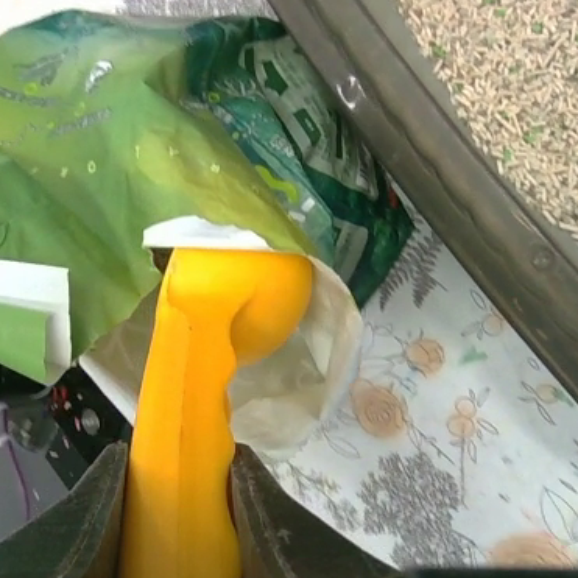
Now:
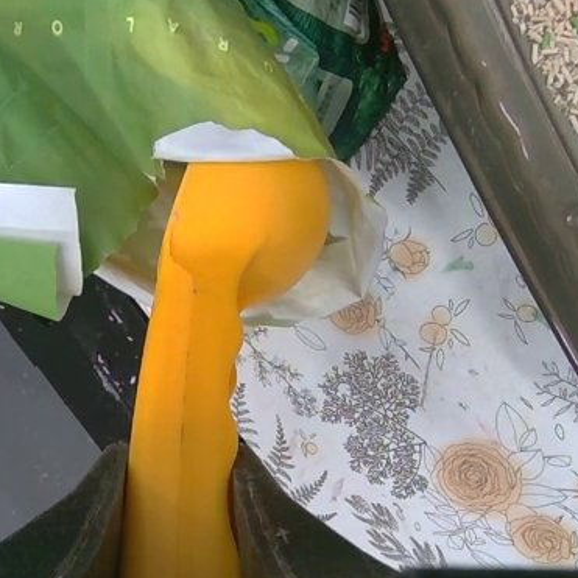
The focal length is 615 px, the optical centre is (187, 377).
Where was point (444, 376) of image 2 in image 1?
[479, 468]
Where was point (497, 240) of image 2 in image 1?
[503, 327]
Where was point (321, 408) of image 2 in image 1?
[363, 520]
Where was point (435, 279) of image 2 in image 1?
[453, 373]
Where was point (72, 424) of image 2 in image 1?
hidden
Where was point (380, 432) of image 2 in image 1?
[426, 538]
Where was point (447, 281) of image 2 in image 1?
[465, 373]
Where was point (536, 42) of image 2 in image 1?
[499, 158]
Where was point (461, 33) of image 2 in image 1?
[414, 131]
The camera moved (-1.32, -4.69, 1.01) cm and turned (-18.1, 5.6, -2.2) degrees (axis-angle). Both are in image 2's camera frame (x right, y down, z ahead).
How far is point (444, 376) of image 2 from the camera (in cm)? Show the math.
In image 1: (479, 468)
Lens distortion: small
Without the rotation = (479, 468) rotated by (18.1, -5.6, 2.2) degrees = (408, 282)
Shift in y = 282 − 376 = -94 px
Pixels from centre = 282 − 377 = -95 px
Depth = (focal length × move down − pixels from centre × move ahead) / shift = (615 × (-4.69) − (-95) × 1.01) / (-94) = (-2884.35 − (-95.95)) / (-94) = -2788.4 / (-94) = 29.7 cm
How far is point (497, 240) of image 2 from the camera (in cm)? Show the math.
In image 1: (503, 327)
Lens distortion: small
Without the rotation = (503, 327) rotated by (18.1, -5.6, 2.2) degrees = (456, 138)
Shift in y = 138 − 240 = -102 px
Pixels from centre = 138 − 377 = -239 px
Depth = (focal length × move down − pixels from centre × move ahead) / shift = (615 × (-4.69) − (-239) × 1.01) / (-102) = (-2884.35 − (-241.39)) / (-102) = -2642.96 / (-102) = 25.9 cm
